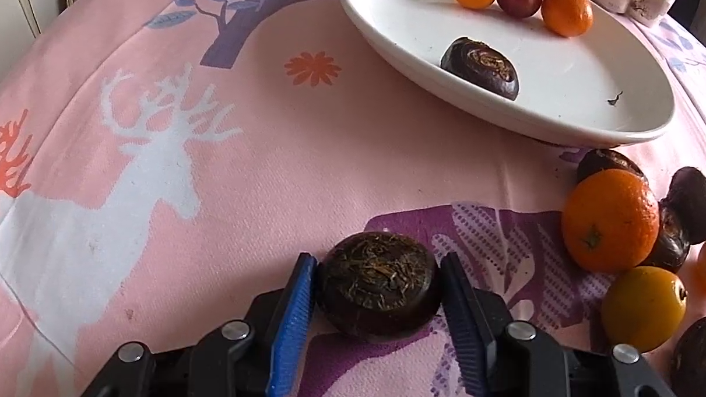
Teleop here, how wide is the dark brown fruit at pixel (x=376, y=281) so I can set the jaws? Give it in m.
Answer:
About 0.039 metres.
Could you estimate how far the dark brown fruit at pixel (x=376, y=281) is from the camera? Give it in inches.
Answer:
About 4.1 inches.
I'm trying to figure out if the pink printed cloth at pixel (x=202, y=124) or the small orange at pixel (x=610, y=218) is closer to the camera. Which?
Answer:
The small orange.
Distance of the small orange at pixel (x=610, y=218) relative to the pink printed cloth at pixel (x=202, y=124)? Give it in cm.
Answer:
About 18.9 centimetres.
